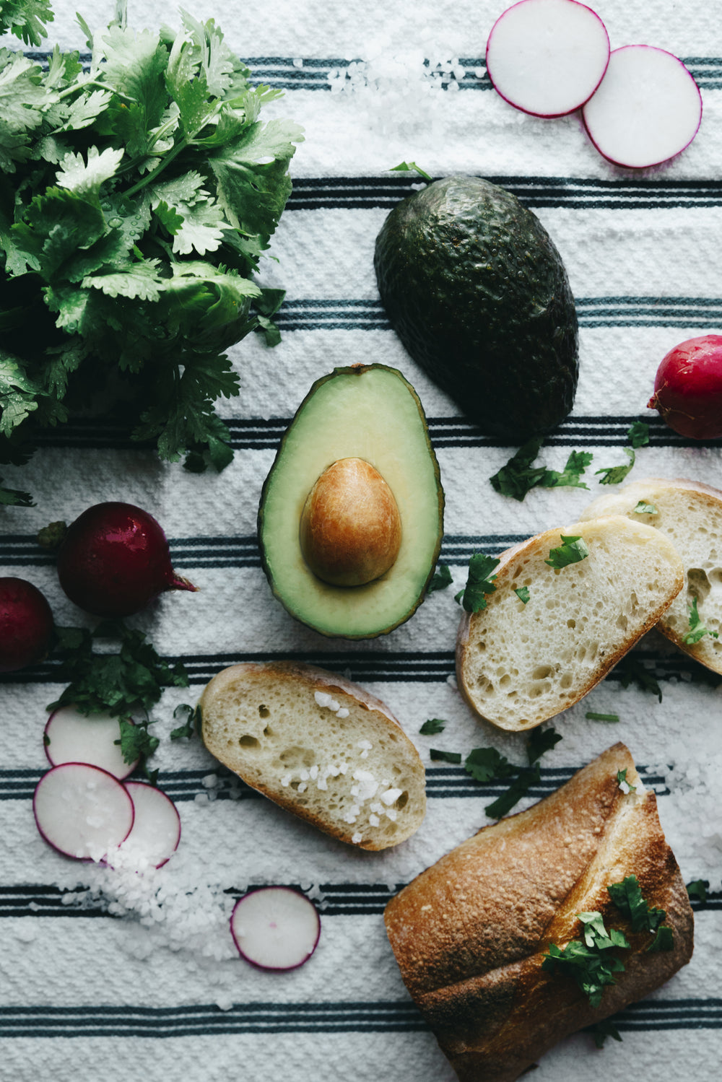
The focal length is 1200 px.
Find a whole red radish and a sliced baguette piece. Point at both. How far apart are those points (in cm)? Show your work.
Whole red radish: pixel (116, 561), depth ≈ 44.3 cm
Sliced baguette piece: pixel (318, 750), depth ≈ 45.8 cm
Gap in the image plane ≈ 10.4 cm
Depth gap = 45.8 − 44.3 = 1.5 cm
Total distance = √(gap in the image plane² + depth gap²) = √(10.4² + 1.5²) = 10.5 cm
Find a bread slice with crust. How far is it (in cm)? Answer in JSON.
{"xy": [563, 620], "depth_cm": 46.1}
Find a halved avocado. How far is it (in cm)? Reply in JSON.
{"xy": [401, 464], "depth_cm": 43.1}
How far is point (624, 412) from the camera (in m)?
0.485
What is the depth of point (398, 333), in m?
0.475
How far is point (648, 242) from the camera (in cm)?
48.5
